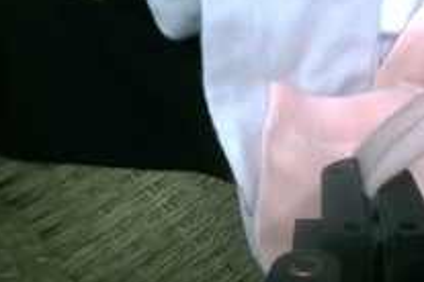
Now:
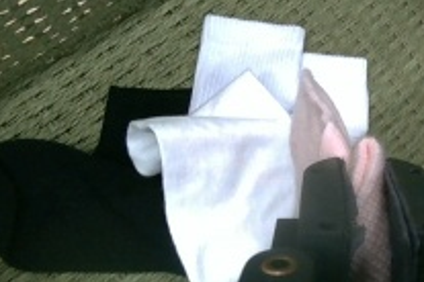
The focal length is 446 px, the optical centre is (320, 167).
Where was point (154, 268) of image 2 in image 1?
[181, 166]
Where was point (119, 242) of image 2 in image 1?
[136, 127]
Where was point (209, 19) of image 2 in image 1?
out of view
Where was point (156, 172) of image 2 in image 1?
[187, 32]
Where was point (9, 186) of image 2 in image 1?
out of view
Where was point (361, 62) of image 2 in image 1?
out of view
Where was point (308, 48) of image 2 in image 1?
out of view
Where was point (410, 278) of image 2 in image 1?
on the gripper
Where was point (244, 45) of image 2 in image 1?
out of view
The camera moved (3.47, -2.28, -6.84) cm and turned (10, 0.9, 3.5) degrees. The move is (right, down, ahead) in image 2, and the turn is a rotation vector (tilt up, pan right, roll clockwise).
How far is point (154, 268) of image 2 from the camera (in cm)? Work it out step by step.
Same point in image 1: (181, 166)
Lens distortion: small
Corrected for the turn = (181, 166) rotated by (-10, -0.9, -3.5) degrees = (173, 254)
Parallax in x = 173 - 154 = 19 px
Pixels from centre = 173 - 320 = -147 px
Depth = (focal length × move right - pixels from centre × move ahead) / parallax = (446 × 3.47 - (-147) × (-6.84)) / 19 = (1547.62 - 1005.48) / 19 = 542.14 / 19 = 28.5 cm
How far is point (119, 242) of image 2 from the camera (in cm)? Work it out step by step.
Same point in image 1: (136, 127)
Lens distortion: small
Corrected for the turn = (136, 127) rotated by (-10, -0.9, -3.5) degrees = (128, 217)
Parallax in y = 217 - 242 = -25 px
Pixels from centre = 217 - 167 = 50 px
Depth = (focal length × move down - pixels from centre × move ahead) / parallax = (446 × (-2.28) - 50 × (-6.84)) / (-25) = (-1016.88 - (-342)) / (-25) = -674.88 / (-25) = 27.0 cm
